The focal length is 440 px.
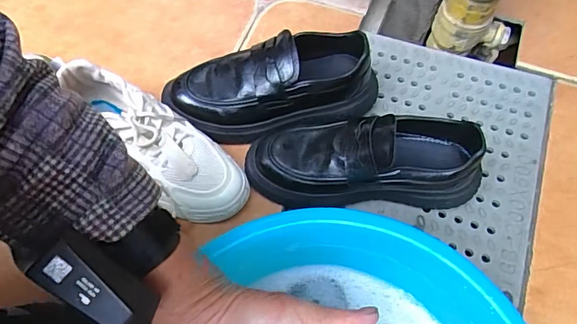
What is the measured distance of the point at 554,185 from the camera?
0.57 metres

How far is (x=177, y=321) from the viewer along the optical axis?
0.967 feet

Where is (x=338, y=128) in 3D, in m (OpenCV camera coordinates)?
(0.062, -0.041, 0.546)

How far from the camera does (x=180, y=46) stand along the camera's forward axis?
696 millimetres

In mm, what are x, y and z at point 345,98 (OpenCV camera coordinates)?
(76, -84, 588)

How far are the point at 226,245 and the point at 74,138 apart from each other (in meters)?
0.18

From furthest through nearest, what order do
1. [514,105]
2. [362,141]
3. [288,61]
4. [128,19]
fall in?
[128,19], [514,105], [288,61], [362,141]

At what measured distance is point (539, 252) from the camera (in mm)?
528

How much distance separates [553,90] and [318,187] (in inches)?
15.27

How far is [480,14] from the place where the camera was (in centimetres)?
63.4

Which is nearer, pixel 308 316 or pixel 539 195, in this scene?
pixel 308 316

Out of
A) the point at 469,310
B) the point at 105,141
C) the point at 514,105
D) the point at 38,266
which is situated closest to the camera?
the point at 38,266

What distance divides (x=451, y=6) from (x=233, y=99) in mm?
357

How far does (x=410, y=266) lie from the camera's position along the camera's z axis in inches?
16.71

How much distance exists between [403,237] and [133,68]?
492 millimetres

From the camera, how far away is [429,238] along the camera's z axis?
404 mm

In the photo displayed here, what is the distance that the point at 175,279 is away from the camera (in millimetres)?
290

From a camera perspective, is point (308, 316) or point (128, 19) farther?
point (128, 19)

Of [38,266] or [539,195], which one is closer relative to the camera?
[38,266]

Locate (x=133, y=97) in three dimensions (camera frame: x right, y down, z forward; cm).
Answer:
(-18.4, -7.7, 52.6)

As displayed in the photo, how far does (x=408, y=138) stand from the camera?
1.866ft

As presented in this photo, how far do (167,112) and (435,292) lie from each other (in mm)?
366

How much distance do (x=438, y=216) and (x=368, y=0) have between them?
0.39 metres
